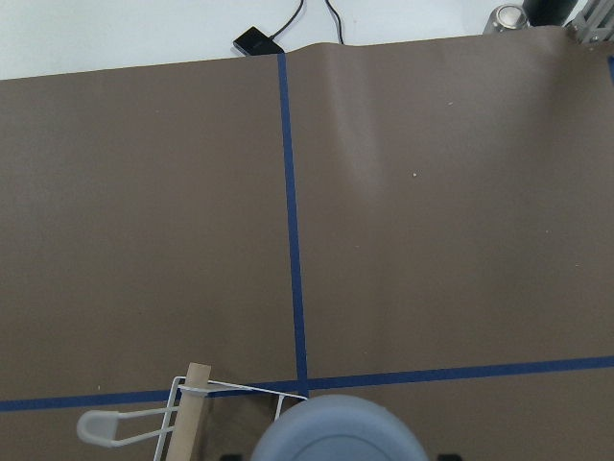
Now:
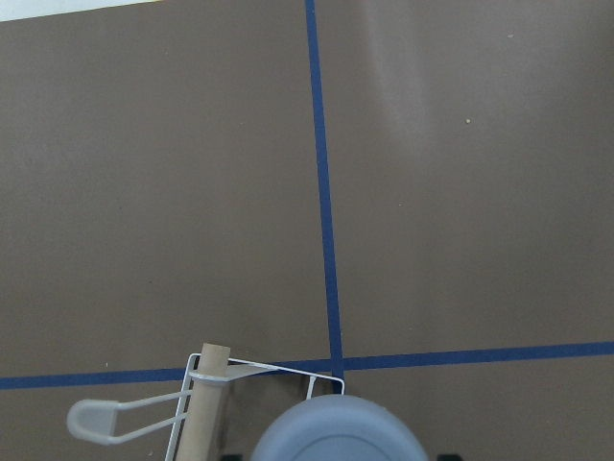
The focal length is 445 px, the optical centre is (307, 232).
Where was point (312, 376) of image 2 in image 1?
[281, 394]
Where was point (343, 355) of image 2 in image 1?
[308, 377]
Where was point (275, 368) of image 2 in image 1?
[249, 388]
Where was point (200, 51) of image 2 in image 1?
[187, 110]
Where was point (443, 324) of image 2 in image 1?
[393, 348]
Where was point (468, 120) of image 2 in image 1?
[415, 174]
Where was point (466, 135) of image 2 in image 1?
[413, 187]
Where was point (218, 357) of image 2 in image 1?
[201, 374]
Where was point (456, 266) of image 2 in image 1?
[404, 299]
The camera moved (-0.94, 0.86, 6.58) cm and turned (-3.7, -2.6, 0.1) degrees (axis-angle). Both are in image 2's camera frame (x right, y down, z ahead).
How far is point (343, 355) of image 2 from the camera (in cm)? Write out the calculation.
Same point in image 1: (308, 377)
Lens distortion: small
With the camera's turn undone = (308, 377) rotated by (3.7, 2.6, -0.1) degrees = (328, 346)
Disparity in x = 328 - 343 = -15 px
Pixels from centre = 328 - 307 = 21 px
Depth = (focal length * move right - pixels from centre * move ahead) / disparity = (445 * (-0.94) - 21 * 6.58) / (-15) = (-418.3 - 138.18) / (-15) = -556.48 / (-15) = 37.1 cm
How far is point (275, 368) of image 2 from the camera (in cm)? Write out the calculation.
Same point in image 1: (249, 388)
Lens distortion: small
With the camera's turn undone = (249, 388) rotated by (3.7, 2.6, -0.1) degrees = (271, 356)
Disparity in y = 356 - 368 = -12 px
Pixels from centre = 356 - 232 = 124 px
Depth = (focal length * move down - pixels from centre * move ahead) / disparity = (445 * 0.86 - 124 * 6.58) / (-12) = (382.7 - 815.92) / (-12) = -433.22 / (-12) = 36.1 cm
